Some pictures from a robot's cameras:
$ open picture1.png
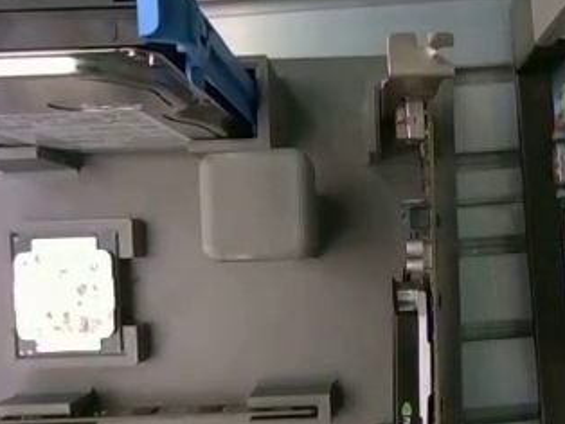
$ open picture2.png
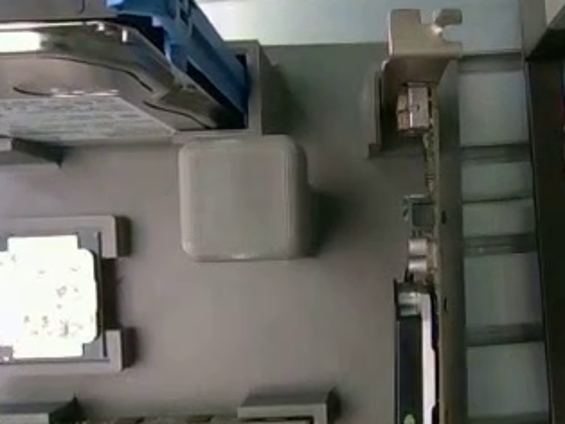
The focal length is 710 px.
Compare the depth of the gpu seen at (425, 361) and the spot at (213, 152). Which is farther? the gpu seen at (425, 361)
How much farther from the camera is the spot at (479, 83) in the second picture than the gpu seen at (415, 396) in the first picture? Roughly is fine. 63 mm
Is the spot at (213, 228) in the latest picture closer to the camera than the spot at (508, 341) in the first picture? yes
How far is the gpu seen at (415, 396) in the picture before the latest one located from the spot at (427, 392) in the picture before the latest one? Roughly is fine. 5 mm
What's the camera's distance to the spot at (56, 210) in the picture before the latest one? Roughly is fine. 342 mm
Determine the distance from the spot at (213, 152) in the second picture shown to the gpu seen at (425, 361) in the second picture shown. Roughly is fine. 102 mm
